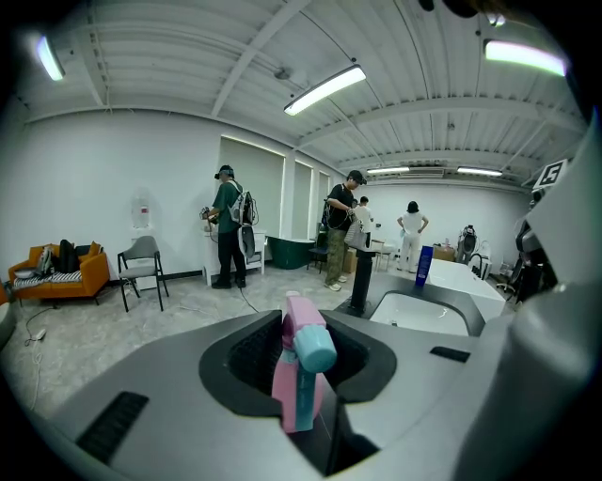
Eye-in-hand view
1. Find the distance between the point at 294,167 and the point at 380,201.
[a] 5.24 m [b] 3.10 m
[b] 3.10 m
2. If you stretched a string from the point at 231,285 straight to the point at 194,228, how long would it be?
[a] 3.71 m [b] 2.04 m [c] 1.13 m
[c] 1.13 m
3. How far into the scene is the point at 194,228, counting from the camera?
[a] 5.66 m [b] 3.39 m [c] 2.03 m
[c] 2.03 m
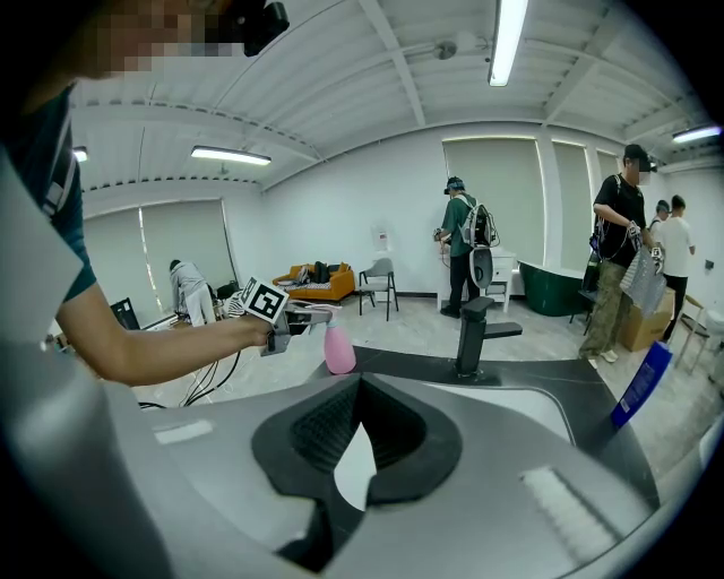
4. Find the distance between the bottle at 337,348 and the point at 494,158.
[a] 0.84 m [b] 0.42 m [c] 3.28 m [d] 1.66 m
[c] 3.28 m
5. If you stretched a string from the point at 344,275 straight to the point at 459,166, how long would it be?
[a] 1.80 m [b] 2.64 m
[b] 2.64 m
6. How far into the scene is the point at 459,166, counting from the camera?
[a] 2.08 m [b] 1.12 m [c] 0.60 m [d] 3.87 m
[a] 2.08 m
